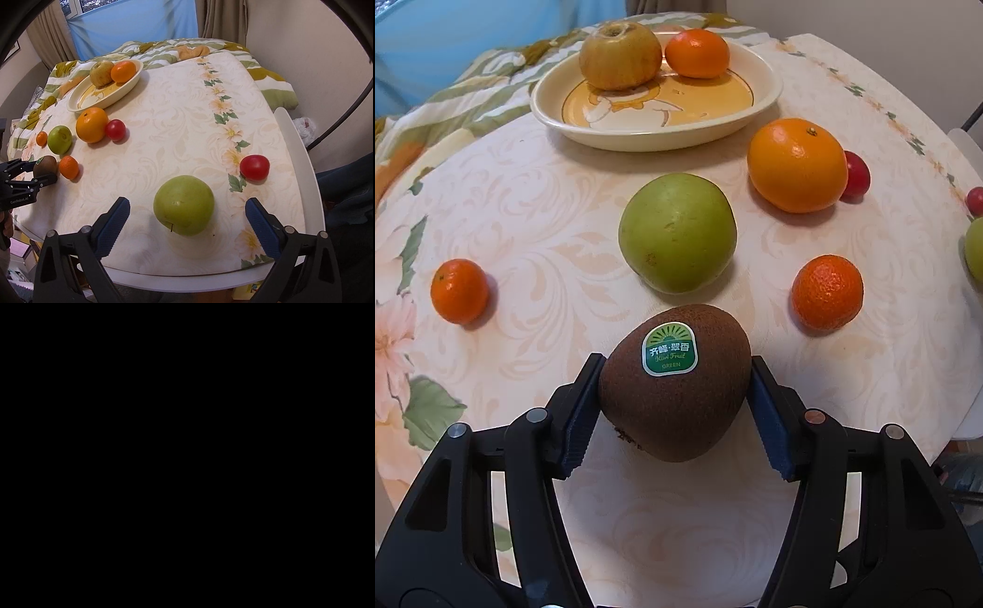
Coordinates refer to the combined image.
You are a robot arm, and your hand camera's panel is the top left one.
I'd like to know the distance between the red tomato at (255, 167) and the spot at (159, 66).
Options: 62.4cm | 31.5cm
62.4cm
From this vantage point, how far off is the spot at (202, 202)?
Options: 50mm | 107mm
107mm
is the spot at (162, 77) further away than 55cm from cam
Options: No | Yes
No
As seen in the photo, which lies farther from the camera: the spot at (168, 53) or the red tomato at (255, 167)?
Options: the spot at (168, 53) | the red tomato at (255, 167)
the spot at (168, 53)
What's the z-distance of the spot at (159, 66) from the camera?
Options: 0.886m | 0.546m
0.546m
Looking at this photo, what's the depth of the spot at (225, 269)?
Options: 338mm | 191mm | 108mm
108mm
